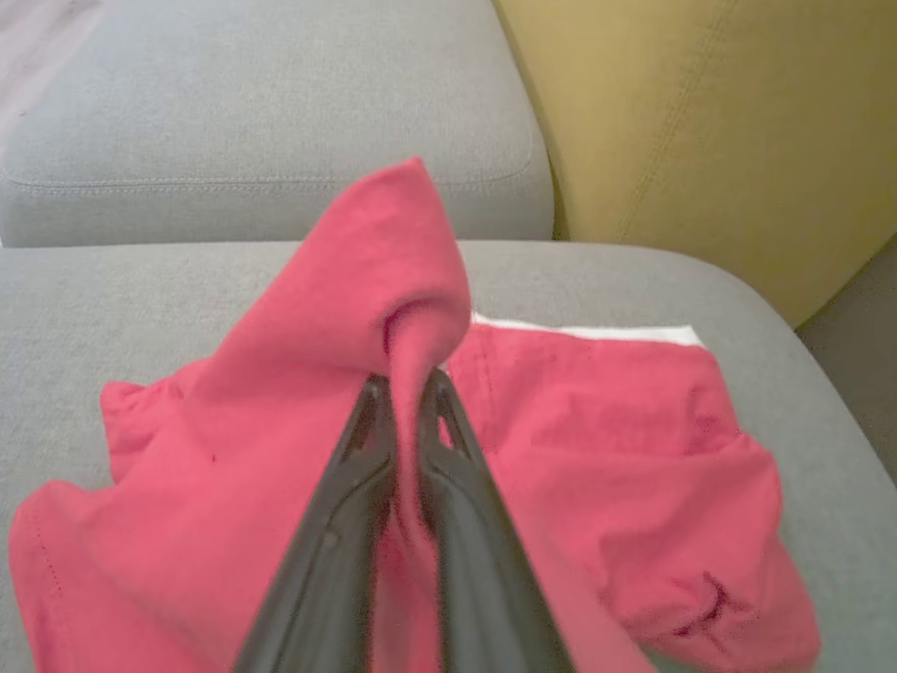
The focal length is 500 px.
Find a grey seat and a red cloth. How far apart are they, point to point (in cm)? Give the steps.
Grey seat: pixel (293, 62), depth ≈ 51.6 cm
Red cloth: pixel (633, 475), depth ≈ 19.2 cm
Gap across the image ≈ 39.6 cm
Depth gap = 51.6 − 19.2 = 32.4 cm
Distance = √(gap across the image² + depth gap²) = √(39.6² + 32.4²) = 51.2 cm
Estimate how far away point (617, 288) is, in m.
0.34
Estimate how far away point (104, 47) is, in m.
0.56
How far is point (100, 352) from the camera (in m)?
0.28
